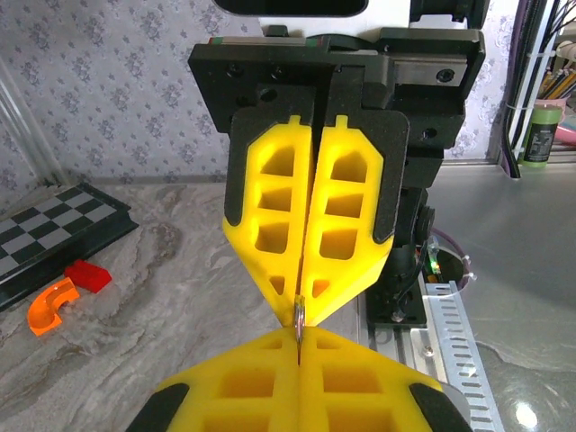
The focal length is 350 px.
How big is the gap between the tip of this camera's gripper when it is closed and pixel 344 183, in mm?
49

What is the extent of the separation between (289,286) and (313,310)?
1.0cm

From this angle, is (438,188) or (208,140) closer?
(438,188)

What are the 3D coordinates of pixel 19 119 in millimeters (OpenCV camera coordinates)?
(-600, -214, 766)

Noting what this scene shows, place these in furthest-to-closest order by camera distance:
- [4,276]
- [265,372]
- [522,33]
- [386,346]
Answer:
[522,33] → [4,276] → [386,346] → [265,372]

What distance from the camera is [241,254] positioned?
0.360 feet

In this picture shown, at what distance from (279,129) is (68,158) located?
90.9 cm

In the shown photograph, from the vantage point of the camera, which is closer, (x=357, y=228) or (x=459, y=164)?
(x=357, y=228)

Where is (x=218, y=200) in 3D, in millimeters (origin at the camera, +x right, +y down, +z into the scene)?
(-143, -32, 682)

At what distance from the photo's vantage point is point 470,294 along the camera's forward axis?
44.8cm

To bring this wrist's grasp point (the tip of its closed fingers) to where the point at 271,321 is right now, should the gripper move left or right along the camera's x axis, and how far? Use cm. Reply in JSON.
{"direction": "left", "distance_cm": 2.8}

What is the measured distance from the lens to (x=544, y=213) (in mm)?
560

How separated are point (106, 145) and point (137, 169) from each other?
0.084 meters

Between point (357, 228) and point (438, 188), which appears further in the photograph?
point (438, 188)

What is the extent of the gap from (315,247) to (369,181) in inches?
1.01

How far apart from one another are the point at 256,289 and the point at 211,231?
6.39 inches

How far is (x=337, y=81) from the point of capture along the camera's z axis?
0.111 metres

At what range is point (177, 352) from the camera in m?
0.419

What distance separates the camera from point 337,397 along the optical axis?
60mm

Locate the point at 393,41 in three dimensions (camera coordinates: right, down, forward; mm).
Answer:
(34, -59, 118)

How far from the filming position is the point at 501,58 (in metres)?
0.603

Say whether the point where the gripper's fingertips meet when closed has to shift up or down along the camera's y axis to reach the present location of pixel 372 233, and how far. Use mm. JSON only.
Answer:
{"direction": "up", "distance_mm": 30}

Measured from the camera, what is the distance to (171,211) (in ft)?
2.177

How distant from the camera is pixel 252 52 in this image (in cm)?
11.9

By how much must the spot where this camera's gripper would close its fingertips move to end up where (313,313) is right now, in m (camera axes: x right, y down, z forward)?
(0.005, -0.006, 0.011)

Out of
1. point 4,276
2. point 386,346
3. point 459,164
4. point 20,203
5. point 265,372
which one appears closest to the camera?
point 265,372

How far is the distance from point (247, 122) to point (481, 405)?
0.370 m
